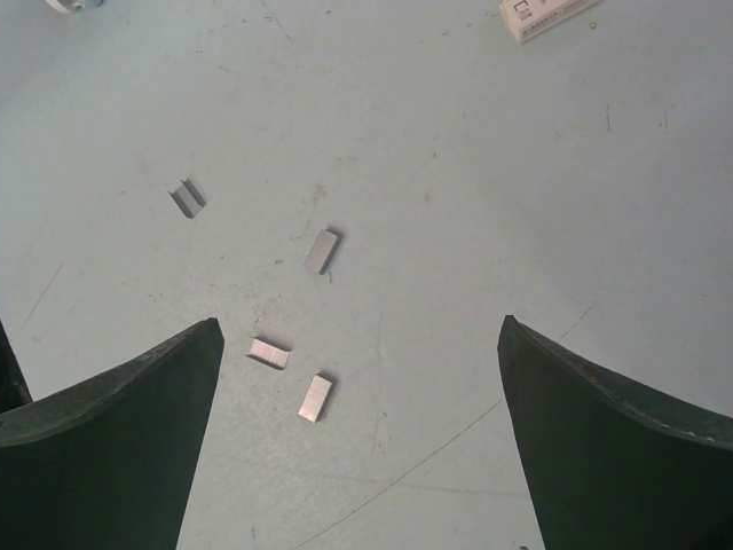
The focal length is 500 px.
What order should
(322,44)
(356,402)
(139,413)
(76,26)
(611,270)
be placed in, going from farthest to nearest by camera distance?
(76,26)
(322,44)
(356,402)
(611,270)
(139,413)

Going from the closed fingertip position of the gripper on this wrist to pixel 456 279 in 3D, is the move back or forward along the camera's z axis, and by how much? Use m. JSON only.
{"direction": "forward", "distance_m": 0.137}

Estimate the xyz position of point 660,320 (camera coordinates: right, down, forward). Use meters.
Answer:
(0.152, 0.023, 0.254)

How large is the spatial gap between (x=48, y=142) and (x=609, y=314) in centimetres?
42.6

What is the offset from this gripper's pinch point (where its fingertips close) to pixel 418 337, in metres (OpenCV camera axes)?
(0.033, 0.019, 0.139)

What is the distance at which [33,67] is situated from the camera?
1.343 feet

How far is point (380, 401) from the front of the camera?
0.950ft

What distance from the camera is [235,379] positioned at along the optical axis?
31.8 centimetres

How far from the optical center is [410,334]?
290 mm

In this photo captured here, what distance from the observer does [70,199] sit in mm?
378

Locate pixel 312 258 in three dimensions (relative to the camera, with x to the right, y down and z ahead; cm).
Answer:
(-3.4, -1.0, 31.1)

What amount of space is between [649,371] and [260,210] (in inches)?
9.74

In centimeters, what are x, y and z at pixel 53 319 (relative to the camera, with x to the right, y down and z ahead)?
(-23.6, 3.3, 36.7)

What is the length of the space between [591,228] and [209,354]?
0.22 metres

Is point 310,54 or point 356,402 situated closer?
point 356,402

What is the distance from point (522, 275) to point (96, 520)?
0.788ft

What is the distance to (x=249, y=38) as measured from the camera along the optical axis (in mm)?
351

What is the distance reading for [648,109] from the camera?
0.27m

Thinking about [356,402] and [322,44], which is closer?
[356,402]

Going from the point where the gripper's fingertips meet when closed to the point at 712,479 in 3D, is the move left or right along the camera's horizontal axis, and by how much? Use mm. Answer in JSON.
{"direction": "right", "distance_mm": 44}

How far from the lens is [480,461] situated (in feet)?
0.89

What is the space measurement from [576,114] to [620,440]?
0.24 meters

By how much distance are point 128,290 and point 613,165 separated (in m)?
0.32

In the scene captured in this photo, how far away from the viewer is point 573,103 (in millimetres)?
281

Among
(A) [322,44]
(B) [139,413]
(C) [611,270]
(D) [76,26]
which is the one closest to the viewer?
(B) [139,413]

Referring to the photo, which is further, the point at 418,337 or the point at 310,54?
the point at 310,54

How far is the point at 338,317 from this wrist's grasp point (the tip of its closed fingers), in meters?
0.15
